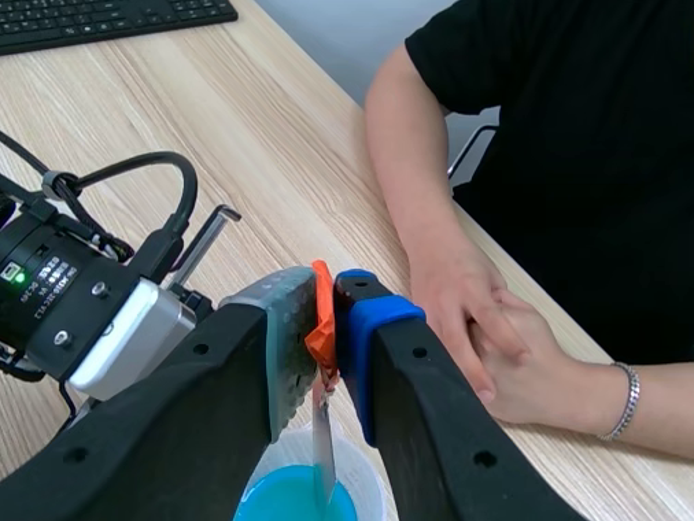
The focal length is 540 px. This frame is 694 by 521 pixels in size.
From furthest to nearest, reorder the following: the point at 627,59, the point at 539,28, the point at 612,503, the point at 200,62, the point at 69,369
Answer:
the point at 200,62 > the point at 539,28 > the point at 627,59 > the point at 612,503 > the point at 69,369

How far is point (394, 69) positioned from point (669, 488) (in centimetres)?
50.1

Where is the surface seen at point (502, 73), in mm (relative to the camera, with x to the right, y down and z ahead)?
(166, -199, 566)

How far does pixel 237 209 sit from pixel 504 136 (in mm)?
310

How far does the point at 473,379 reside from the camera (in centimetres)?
41.2

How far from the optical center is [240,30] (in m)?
0.730

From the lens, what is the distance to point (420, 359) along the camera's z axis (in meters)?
0.087

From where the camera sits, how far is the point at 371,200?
1.902 ft

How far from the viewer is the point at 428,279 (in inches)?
18.72

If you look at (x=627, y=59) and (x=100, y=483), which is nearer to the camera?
(x=100, y=483)

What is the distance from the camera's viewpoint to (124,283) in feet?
0.716

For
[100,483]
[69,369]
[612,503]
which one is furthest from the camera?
[612,503]

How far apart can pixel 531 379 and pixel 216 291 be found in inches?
10.97

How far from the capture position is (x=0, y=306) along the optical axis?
0.232 metres

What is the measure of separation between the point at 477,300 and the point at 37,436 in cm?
34.0

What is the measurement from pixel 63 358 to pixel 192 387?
158 mm

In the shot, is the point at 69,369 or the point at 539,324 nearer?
the point at 69,369

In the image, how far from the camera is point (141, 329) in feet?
0.689

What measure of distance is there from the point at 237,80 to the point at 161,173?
18.0cm

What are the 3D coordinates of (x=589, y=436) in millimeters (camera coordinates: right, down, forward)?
(210, 153, 449)

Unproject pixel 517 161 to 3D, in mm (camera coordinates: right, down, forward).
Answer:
(191, -111, 595)

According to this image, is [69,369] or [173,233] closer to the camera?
[69,369]

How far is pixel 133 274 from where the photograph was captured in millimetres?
220
